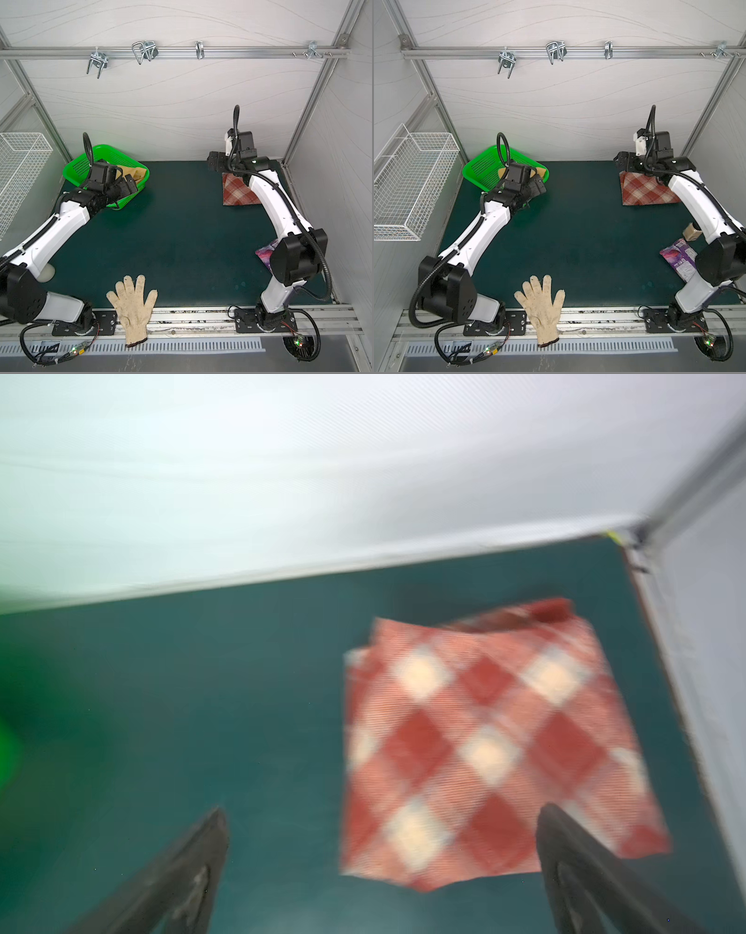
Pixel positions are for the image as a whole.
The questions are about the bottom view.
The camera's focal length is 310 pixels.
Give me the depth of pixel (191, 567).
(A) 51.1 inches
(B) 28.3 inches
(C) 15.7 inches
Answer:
(C)
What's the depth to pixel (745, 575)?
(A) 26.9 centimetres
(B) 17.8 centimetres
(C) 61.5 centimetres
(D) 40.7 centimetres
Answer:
(A)
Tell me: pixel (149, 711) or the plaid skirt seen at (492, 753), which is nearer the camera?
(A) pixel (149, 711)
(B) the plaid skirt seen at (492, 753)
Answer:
(B)
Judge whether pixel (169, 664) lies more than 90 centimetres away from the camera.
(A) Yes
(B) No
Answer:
(B)
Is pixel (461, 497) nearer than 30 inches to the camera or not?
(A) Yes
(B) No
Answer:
(A)
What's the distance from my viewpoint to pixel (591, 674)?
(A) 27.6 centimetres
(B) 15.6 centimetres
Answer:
(A)
